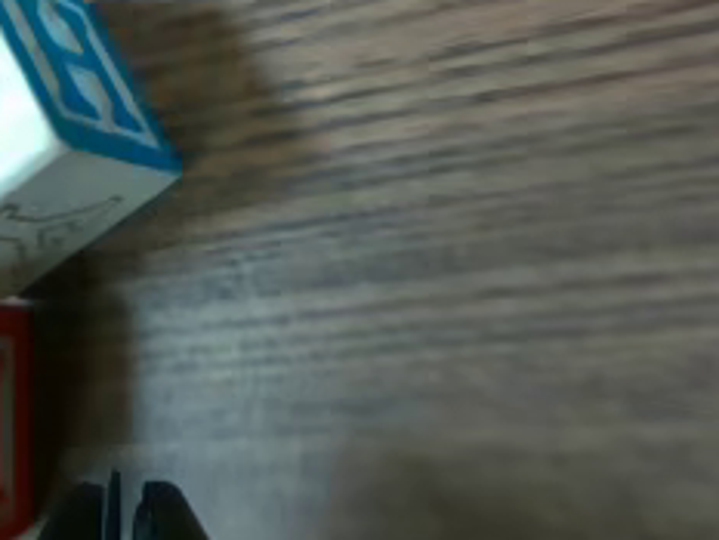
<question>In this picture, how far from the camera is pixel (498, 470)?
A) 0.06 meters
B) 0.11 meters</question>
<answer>B) 0.11 meters</answer>
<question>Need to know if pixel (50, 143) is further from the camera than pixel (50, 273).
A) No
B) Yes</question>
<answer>A) No</answer>
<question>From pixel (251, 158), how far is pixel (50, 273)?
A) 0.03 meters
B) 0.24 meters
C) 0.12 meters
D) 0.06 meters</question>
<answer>A) 0.03 meters</answer>
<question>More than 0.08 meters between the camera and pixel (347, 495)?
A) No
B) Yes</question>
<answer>B) Yes</answer>
